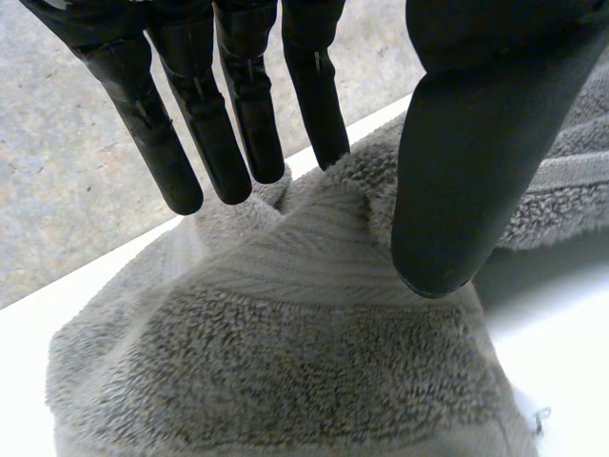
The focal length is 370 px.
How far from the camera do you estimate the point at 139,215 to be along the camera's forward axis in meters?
0.603

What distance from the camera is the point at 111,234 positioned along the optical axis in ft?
1.925

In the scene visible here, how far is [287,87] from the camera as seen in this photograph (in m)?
0.692

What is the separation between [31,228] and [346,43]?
2.103 feet

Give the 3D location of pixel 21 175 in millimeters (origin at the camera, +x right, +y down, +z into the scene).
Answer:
(-402, -79, 524)

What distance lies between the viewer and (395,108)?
0.765m

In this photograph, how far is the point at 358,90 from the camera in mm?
769

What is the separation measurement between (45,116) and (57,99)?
0.099ft

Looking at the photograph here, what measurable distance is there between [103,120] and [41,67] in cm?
9.9

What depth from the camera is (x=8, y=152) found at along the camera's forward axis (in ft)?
1.686

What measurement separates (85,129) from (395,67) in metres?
0.615

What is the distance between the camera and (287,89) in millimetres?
692

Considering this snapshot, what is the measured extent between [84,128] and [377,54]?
574mm

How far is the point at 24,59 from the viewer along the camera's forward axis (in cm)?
51.0

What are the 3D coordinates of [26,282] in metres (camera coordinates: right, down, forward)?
(-0.409, 0.074, 0.542)

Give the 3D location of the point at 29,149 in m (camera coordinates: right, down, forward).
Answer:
(-0.391, -0.117, 0.525)

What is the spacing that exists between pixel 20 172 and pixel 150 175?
17.2 cm

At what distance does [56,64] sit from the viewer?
52.7 cm
